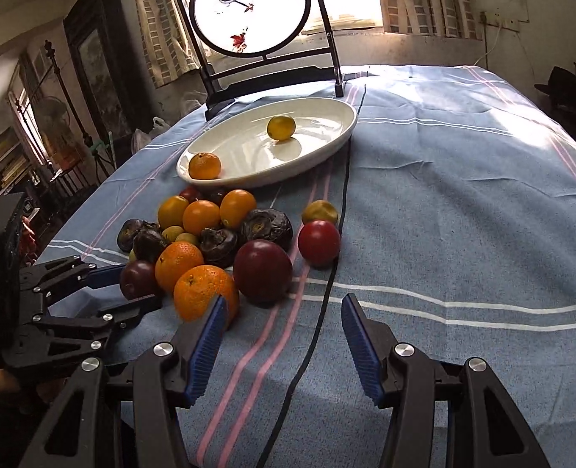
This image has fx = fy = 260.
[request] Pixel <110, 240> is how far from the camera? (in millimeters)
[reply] 304 mm
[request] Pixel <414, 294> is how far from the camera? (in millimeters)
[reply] 149 mm
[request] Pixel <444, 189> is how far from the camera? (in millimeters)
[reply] 208 mm
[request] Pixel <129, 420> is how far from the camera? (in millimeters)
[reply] 109 mm
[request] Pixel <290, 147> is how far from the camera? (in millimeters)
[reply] 337 mm
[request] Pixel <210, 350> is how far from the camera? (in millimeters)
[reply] 86 mm
